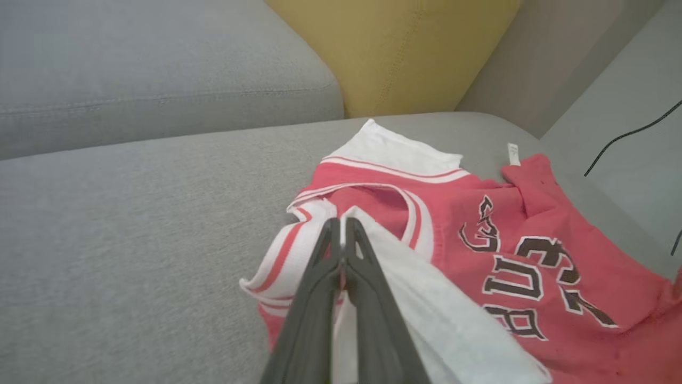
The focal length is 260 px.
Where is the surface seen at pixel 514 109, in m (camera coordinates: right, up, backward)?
(0.406, 0.221, -0.597)

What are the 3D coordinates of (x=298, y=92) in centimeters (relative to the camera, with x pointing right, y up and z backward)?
(-7.4, 19.4, -45.3)

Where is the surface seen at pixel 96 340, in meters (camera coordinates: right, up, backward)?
(-0.127, -0.071, -0.128)

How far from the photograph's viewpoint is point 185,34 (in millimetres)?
400

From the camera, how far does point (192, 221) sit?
187 millimetres

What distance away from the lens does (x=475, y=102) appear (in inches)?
25.91

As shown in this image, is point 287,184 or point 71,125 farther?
point 71,125

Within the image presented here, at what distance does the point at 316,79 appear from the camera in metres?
0.486

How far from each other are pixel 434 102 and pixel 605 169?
507mm

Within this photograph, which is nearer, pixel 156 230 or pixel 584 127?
pixel 156 230

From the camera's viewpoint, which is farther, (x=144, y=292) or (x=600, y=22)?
(x=600, y=22)

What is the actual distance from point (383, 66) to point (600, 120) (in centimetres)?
62.6

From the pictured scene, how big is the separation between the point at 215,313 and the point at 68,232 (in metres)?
0.114

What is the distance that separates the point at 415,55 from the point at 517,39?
0.919 ft

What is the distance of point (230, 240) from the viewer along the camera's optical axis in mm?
183

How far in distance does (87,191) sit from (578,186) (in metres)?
0.590

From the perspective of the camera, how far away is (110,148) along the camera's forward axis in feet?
0.736

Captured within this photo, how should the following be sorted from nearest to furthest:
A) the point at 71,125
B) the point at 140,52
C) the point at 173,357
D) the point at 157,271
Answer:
1. the point at 173,357
2. the point at 157,271
3. the point at 71,125
4. the point at 140,52

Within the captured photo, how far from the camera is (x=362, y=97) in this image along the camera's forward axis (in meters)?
0.544

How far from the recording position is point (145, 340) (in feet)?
0.438

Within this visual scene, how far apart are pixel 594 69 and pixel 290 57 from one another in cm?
68.4

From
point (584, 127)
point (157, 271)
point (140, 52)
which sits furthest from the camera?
point (584, 127)

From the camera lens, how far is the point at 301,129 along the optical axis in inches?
12.23
